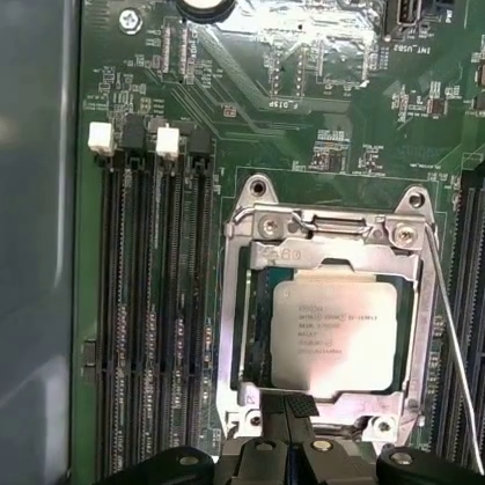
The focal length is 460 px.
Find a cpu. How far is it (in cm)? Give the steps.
Pixel: (335, 335)
Endpoints: (271, 332), (396, 341)
Size in the image = √((396 - 271)² + (341 - 332)²) = 125 px
Real size ≈ 4.4 cm
Distance = focal length · real size / size in the image = 460 · 4.4 / 125 = 16.2 cm
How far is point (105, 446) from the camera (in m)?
0.170
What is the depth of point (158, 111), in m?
0.158
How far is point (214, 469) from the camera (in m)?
0.108
